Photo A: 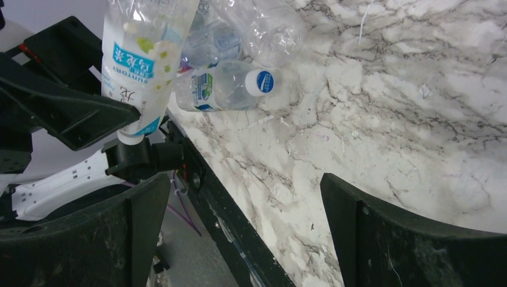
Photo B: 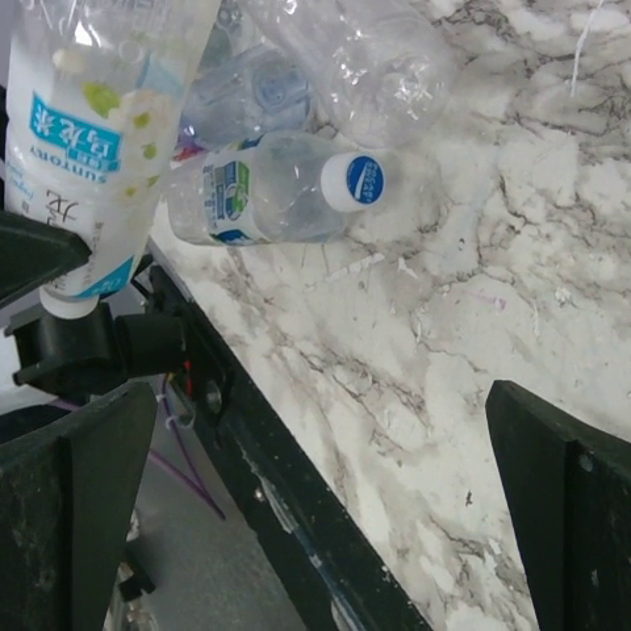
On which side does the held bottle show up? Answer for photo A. Left
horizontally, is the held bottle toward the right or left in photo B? Left
